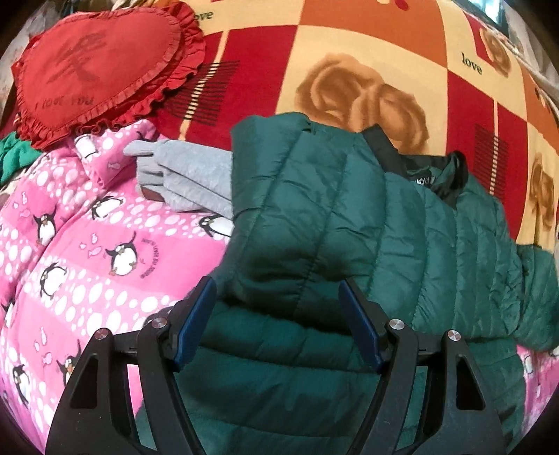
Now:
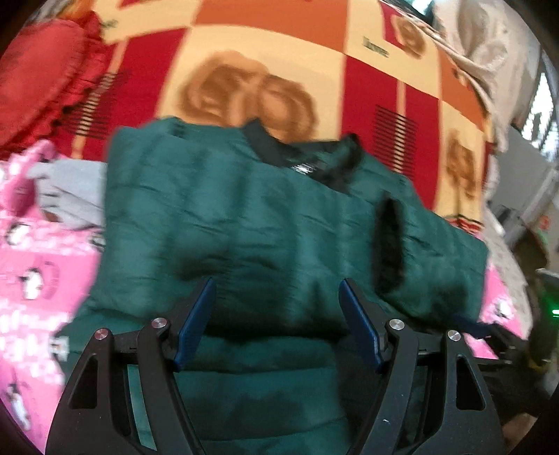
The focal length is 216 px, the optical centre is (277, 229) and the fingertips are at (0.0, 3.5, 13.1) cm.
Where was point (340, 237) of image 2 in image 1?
[457, 253]
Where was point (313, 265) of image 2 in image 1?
[436, 276]
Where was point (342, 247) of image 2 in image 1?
[458, 262]
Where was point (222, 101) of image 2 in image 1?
[342, 104]
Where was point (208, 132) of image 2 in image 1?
[335, 133]
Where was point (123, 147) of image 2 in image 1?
[259, 137]
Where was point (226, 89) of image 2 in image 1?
[345, 93]
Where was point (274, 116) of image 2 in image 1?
[390, 125]
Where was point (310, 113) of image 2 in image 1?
[422, 127]
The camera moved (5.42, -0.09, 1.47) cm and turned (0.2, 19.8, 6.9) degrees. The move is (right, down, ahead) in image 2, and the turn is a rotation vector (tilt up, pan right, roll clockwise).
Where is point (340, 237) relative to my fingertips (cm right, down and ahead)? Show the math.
Match in image 1: (457, 253)
Lens distortion: too large to triangulate
Estimated depth ≈ 17.8 cm
Right of the camera ≈ 5.4 cm
Down from the camera ≈ 0.7 cm
Offset = (right, down, depth) - fingertips = (5.4, 0.7, 17.8) - (0.0, 3.5, 13.1) = (5.4, -2.8, 4.7) cm
Between the fingers? no
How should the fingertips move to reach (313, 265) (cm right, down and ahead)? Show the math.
Match in image 1: (436, 276)
Lens distortion: too large to triangulate
Estimated depth ≈ 15.7 cm
Right of the camera = (x - centre x) · depth / focal length = (313 - 277) · 15.7 / 216 = 2.6 cm
Down from the camera = (y - centre y) · depth / focal length = (265 - 229) · 15.7 / 216 = 2.6 cm
Offset = (right, down, depth) - fingertips = (2.6, 2.6, 15.7) - (0.0, 3.5, 13.1) = (2.6, -0.9, 2.6) cm
Between the fingers? no
